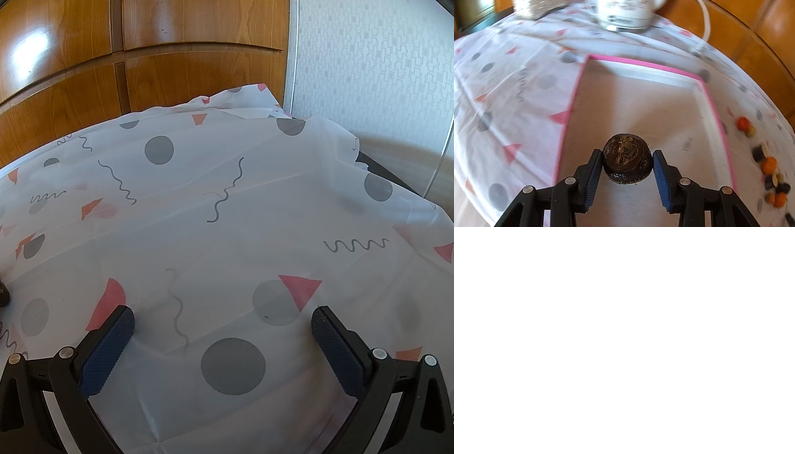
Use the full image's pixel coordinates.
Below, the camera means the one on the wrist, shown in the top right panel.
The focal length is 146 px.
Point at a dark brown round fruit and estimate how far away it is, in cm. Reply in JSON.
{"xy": [627, 159], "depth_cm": 10.6}
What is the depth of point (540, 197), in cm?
6.0
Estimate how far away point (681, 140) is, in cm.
17.3
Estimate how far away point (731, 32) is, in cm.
29.8
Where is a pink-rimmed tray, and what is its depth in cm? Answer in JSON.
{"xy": [639, 62], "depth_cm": 20.4}
